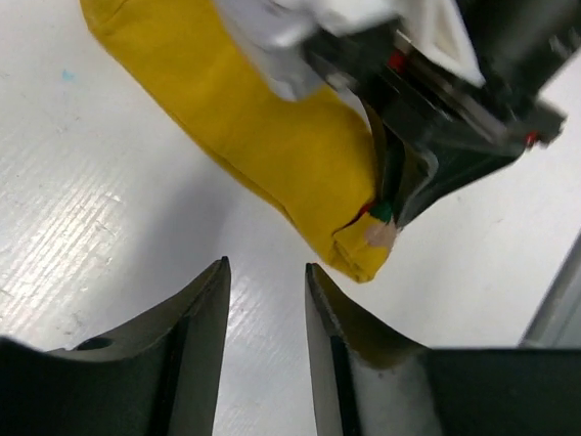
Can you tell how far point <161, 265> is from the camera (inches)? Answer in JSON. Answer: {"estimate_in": 8.7}
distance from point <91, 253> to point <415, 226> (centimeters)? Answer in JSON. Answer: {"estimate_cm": 20.5}
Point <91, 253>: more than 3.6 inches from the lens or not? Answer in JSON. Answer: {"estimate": true}
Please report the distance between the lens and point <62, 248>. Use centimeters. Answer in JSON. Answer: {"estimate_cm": 20.4}
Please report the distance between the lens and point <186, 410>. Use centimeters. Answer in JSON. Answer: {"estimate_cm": 7.5}
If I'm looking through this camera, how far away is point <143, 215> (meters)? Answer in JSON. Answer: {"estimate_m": 0.217}
